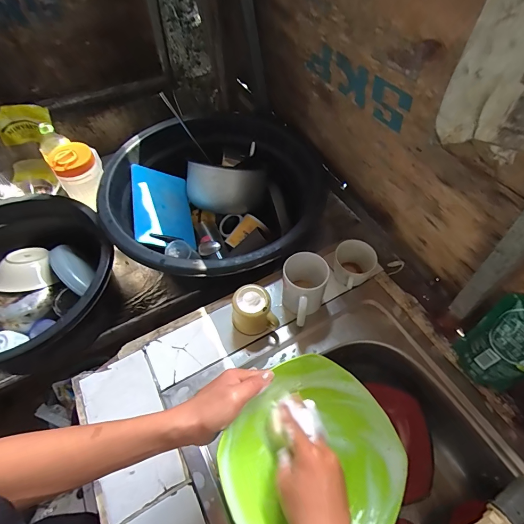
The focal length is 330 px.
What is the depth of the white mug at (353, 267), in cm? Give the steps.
Edges: (350, 239), (350, 289)
True size ≈ 9.9 cm
Apparent size = 289 - 239 = 50 px
Distance = focal length × true size / apparent size = 330 × 9.9 / 50 = 65.3 cm
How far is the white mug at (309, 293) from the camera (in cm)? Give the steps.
Edges: (317, 254), (296, 325)
True size ≈ 13.7 cm
Apparent size = √((317 - 296)² + (325 - 254)²) = 74 px
Distance = focal length × true size / apparent size = 330 × 13.7 / 74 = 61.1 cm
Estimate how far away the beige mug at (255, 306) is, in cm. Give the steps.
Edges: (254, 284), (254, 335)
True size ≈ 9.5 cm
Apparent size = 335 - 284 = 51 px
Distance = focal length × true size / apparent size = 330 × 9.5 / 51 = 61.5 cm
